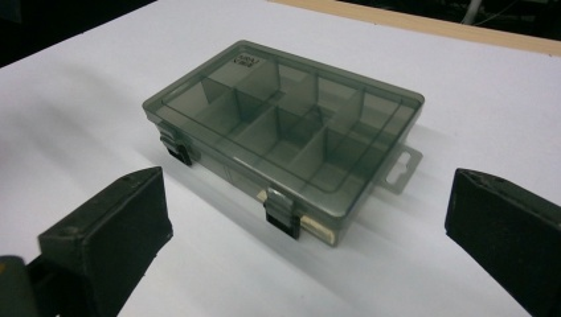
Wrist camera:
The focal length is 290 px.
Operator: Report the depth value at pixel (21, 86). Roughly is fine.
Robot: about 379 mm
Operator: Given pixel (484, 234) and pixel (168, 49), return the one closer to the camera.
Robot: pixel (484, 234)
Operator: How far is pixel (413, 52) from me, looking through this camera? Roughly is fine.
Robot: about 348 mm
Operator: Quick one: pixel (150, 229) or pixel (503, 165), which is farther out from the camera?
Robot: pixel (503, 165)
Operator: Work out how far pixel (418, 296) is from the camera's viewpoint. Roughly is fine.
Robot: about 172 mm
